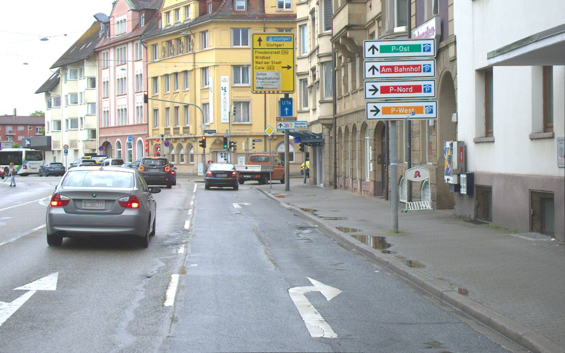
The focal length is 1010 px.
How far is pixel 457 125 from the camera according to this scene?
1073 inches

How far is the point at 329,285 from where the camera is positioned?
42.2 feet

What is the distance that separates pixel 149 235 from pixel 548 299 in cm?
779

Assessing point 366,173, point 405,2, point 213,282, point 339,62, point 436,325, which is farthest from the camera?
point 339,62

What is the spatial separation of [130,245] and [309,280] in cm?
519

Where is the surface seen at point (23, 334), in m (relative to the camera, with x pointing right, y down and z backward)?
(-2.28, 1.42, -8.94)

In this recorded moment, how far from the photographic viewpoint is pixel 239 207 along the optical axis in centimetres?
3123

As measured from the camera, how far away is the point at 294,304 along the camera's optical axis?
1095cm

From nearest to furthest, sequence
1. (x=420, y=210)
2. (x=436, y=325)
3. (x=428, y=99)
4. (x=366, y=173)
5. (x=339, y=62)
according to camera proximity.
1. (x=436, y=325)
2. (x=428, y=99)
3. (x=420, y=210)
4. (x=366, y=173)
5. (x=339, y=62)

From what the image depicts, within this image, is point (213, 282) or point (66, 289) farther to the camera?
point (213, 282)

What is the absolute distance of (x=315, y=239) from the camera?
2088 centimetres

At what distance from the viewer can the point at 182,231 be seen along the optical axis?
67.5 ft

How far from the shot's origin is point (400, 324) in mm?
9966

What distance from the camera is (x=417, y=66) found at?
68.8 ft

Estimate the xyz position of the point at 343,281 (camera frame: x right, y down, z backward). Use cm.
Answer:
(83, 144, -1340)

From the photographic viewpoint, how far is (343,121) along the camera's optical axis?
48123 millimetres

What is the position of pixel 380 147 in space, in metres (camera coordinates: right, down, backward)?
(3.76, -0.96, -37.94)

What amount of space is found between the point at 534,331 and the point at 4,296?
18.5 feet

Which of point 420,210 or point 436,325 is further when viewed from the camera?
point 420,210

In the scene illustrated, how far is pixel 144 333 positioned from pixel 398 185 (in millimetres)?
25615

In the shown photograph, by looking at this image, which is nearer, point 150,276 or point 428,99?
point 150,276

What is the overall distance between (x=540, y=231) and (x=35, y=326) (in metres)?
12.2

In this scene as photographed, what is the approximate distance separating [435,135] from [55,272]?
17.7 metres
